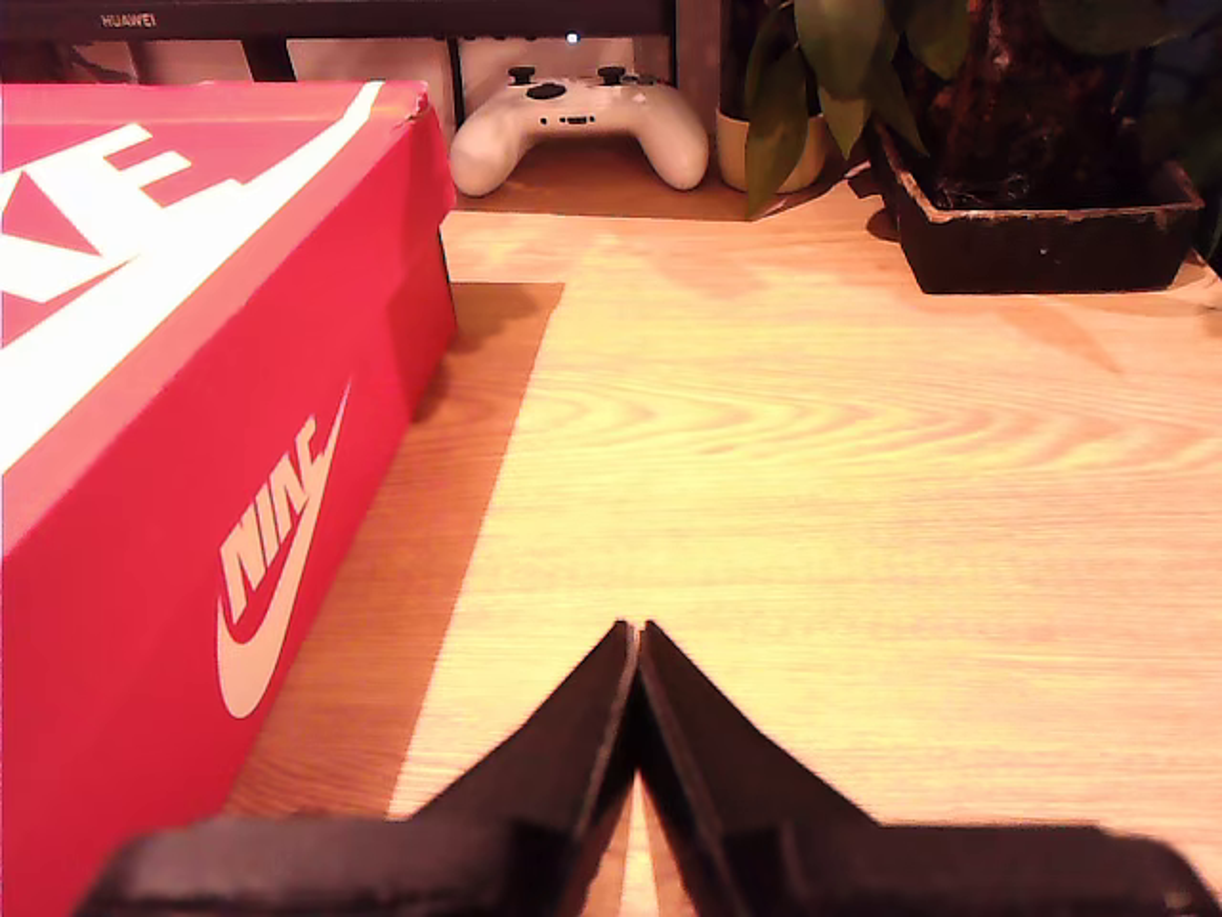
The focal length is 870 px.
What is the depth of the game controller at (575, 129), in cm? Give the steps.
Real span ≈ 14.7 cm
Opposite edges: (458, 132), (700, 126)
Apparent span = √((700 − 458)² + (132 − 126)²) = 242 px
Depth = focal length × real span / apparent span = 870 × 14.7 / 242 = 52.8 cm
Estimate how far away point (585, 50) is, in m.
0.547
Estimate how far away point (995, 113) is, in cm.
43.0
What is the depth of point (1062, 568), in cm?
28.2
